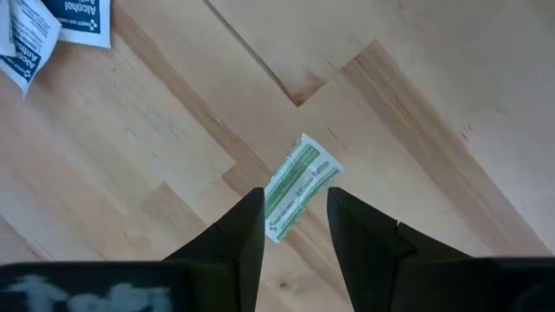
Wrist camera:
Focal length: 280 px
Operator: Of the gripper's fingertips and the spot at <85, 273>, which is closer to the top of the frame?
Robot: The gripper's fingertips are nearer the top of the frame than the spot at <85, 273>.
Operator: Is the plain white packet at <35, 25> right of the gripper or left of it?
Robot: From what I can see, left.
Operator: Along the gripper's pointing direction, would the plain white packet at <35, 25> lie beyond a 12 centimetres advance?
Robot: No
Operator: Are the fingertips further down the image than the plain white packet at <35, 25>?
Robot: Yes.
